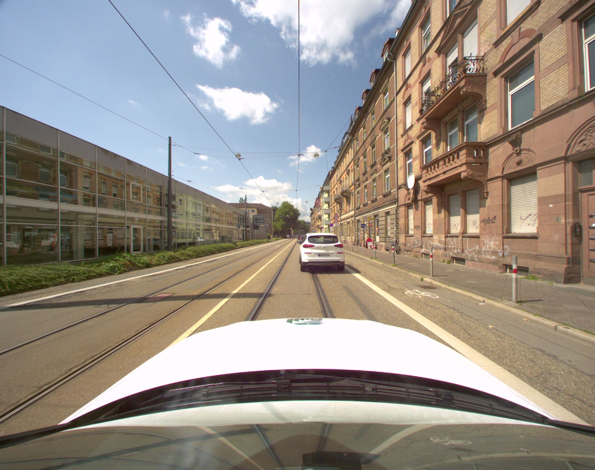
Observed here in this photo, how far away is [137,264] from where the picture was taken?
10.8m

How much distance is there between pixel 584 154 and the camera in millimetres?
5718

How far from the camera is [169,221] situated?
67.7ft

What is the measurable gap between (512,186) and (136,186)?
22305mm

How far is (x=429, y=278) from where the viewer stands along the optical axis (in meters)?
7.56

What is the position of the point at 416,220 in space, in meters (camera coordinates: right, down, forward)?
(7.18, -0.80, 13.87)

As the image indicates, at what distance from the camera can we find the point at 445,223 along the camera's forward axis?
36.7 ft

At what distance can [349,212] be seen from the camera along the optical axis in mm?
32995

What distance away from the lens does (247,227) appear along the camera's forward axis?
2219 inches

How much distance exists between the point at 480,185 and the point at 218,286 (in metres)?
10.3

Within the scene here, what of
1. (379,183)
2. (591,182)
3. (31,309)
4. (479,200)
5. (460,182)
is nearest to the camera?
(31,309)

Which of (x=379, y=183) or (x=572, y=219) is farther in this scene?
(x=379, y=183)

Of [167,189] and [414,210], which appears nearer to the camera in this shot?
[414,210]

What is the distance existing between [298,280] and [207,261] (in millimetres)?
8004

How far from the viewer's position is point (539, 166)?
22.0ft

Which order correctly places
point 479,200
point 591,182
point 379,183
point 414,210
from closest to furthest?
point 591,182 → point 479,200 → point 414,210 → point 379,183

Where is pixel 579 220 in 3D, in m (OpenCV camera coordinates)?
(7.52, -0.34, 6.02)

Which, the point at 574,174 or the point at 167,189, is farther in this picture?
the point at 167,189

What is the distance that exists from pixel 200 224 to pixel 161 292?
2379 cm

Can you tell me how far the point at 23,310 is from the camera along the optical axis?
15.6ft

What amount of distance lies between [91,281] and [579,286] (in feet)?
49.0

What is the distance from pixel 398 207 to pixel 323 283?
38.8 feet

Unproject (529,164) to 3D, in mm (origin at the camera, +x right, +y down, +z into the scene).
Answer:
(7247, -2170, 7098)
